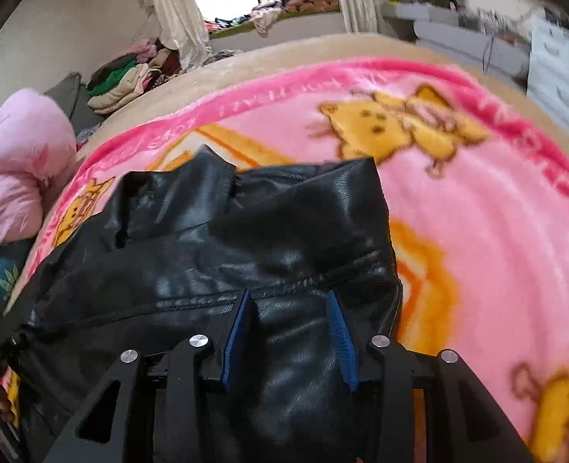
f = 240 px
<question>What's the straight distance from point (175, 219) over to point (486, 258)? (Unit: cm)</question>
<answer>Estimated: 23.4 centimeters.</answer>
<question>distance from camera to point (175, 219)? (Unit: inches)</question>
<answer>Somewhere near 7.1 inches.</answer>
